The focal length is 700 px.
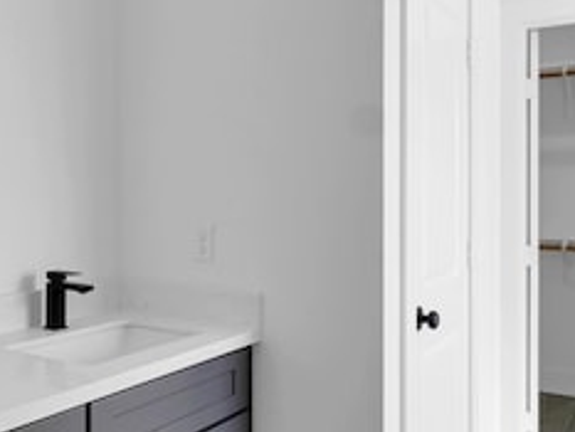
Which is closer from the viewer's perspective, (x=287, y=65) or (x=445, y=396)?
(x=287, y=65)

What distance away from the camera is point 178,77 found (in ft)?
6.87

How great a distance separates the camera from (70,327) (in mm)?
1996

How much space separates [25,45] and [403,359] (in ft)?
4.48

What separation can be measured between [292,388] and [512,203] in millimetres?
1559

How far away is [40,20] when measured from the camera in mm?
1994

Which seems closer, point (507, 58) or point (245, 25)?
point (245, 25)

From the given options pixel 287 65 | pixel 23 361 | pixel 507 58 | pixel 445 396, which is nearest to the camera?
pixel 23 361

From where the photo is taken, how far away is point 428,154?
2136 mm

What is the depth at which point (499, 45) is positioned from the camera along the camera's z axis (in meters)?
3.02

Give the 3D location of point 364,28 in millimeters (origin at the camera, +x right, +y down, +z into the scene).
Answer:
(193, -480, 1787)

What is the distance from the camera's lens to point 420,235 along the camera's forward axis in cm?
207

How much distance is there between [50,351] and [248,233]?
2.03 ft

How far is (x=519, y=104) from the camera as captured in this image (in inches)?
118

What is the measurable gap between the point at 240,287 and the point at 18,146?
74 cm

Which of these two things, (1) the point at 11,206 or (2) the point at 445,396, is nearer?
(1) the point at 11,206

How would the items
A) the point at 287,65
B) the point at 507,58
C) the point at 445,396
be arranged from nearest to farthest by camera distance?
1. the point at 287,65
2. the point at 445,396
3. the point at 507,58

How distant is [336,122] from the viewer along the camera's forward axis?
183 cm

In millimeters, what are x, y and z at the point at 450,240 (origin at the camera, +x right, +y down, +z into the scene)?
(546, 83, 2370)

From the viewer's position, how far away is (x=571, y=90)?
4277 mm

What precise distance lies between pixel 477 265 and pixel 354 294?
1.01 meters

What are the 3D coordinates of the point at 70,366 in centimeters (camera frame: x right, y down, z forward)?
(-49, 34, 156)

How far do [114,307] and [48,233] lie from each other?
1.13 feet
